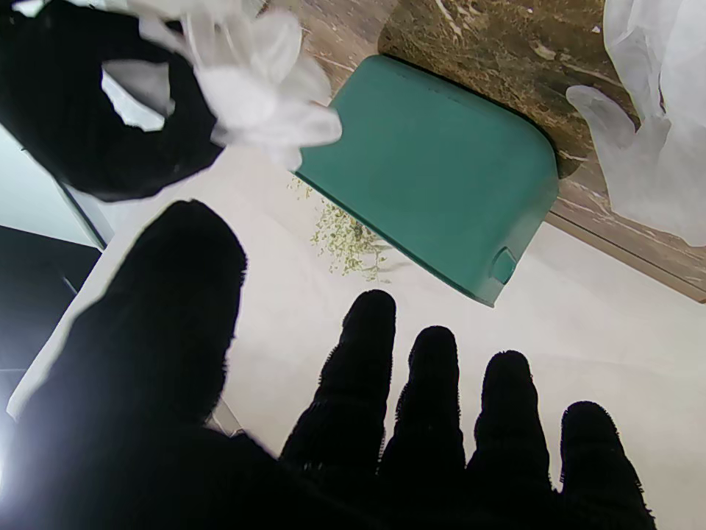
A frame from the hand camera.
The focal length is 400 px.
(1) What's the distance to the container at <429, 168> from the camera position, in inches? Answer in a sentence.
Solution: Relative to the camera, the container at <429, 168> sits at a depth of 13 inches.
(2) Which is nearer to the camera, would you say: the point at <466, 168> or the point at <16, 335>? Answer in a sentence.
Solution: Between the point at <16, 335> and the point at <466, 168>, the nearer to the camera turns out to be the point at <466, 168>.
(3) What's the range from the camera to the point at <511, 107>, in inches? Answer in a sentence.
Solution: The distance from the camera to the point at <511, 107> is 13 inches.
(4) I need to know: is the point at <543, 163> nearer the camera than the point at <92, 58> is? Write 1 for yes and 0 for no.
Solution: 0
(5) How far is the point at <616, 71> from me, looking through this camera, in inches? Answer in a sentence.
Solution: From the viewpoint of this photo, the point at <616, 71> is 8 inches away.
